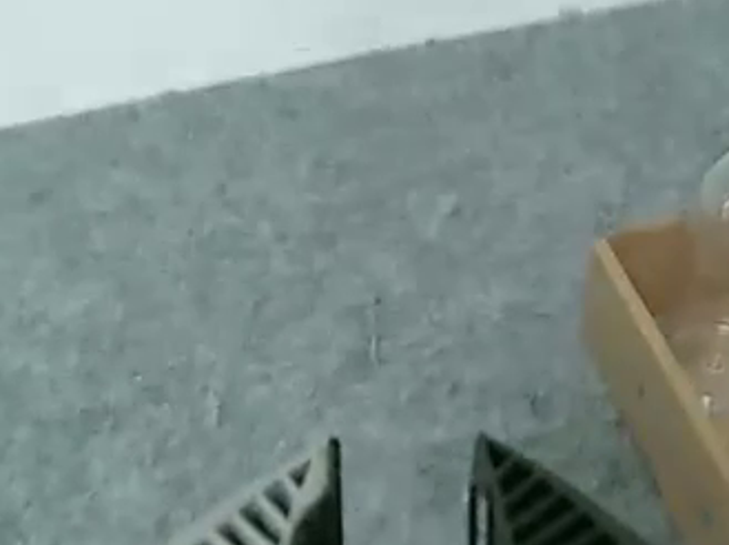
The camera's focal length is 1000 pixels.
distance the cardboard box seen at (x=719, y=501) and point (x=479, y=7)
(in cm) Answer in a sentence. Going straight from the cardboard box seen at (x=719, y=501) to point (x=479, y=7) covers 27.3 centimetres.
distance camera the cardboard box seen at (x=719, y=501)
(in cm) Answer in a sentence. Along the camera's viewing axis, the cardboard box seen at (x=719, y=501) is 25.6 centimetres out.
Work out how far point (x=457, y=543) is from the camera's viewpoint. (in cm) Answer in a sentence. Measured from the camera, point (x=457, y=543) is 29.2 centimetres away.
What's the length of the vector from point (x=457, y=543) to point (x=683, y=269), in cm? Answer in a sentence. From point (x=457, y=543) to point (x=683, y=269) it is 11.1 centimetres.
